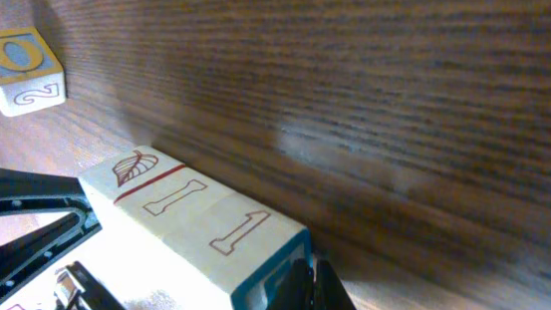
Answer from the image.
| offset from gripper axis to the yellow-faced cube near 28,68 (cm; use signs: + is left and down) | [15, -4] |
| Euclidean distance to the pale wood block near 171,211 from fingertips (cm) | 5 |
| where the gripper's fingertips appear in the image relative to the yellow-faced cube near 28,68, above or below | below |
